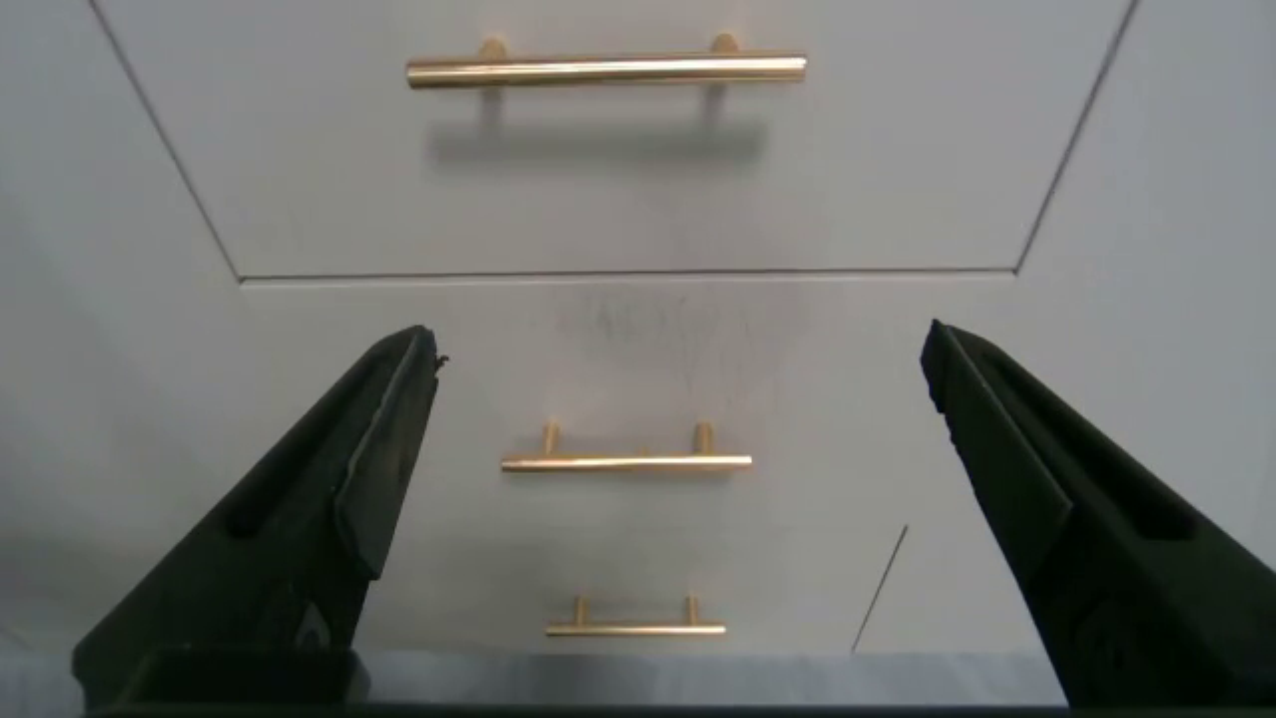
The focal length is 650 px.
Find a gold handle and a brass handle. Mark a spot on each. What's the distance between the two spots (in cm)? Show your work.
Gold handle: pixel (521, 461), depth ≈ 45.5 cm
Brass handle: pixel (728, 62), depth ≈ 25.5 cm
Difference across the image ≈ 22.1 cm
Depth difference = 45.5 - 25.5 = 20.0 cm
Distance = √(difference across the image² + depth difference²) = √(22.1² + 20.0²) = 29.8 cm
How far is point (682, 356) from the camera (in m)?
0.406
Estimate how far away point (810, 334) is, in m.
0.397
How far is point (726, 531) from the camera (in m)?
0.548
